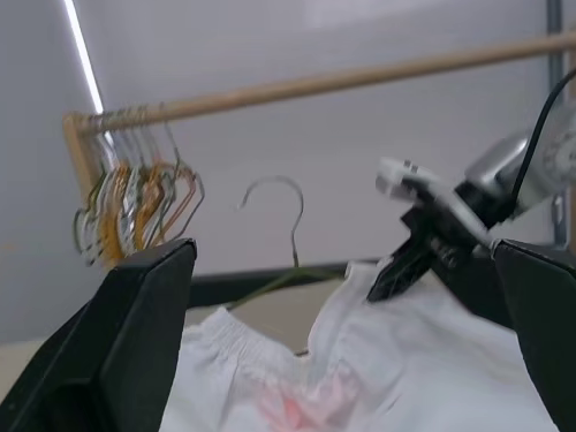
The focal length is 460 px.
Q: depth from camera for the surface at 478,189
a) 0.141 meters
b) 0.381 meters
c) 0.231 meters
d) 0.626 meters
A: b
Q: please estimate depth for the surface at 522,264
a) 0.135 meters
b) 0.043 meters
c) 0.063 meters
d) 0.092 meters
A: d
Q: How far into the scene is the surface at 509,148, counting from the camera?
a) 0.659 meters
b) 0.388 meters
c) 0.228 meters
d) 1.121 meters
A: b
